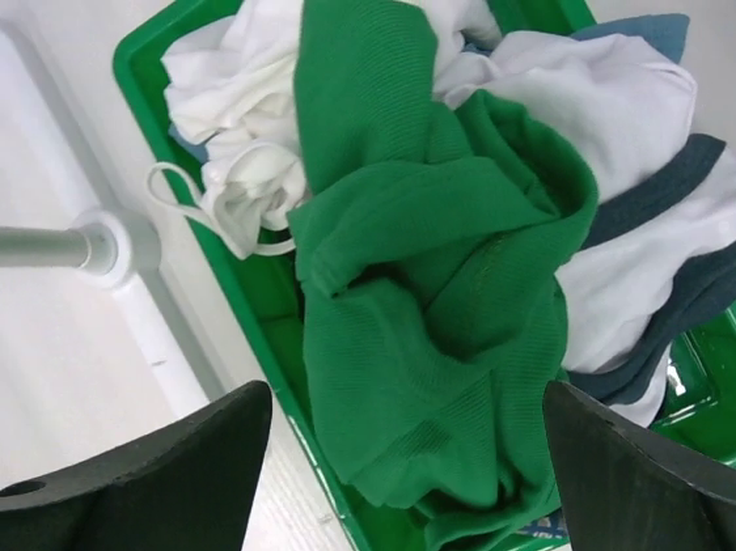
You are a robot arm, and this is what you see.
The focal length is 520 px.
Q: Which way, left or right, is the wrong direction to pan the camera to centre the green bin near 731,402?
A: left
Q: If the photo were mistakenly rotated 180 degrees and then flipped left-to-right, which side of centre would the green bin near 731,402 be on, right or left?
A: right
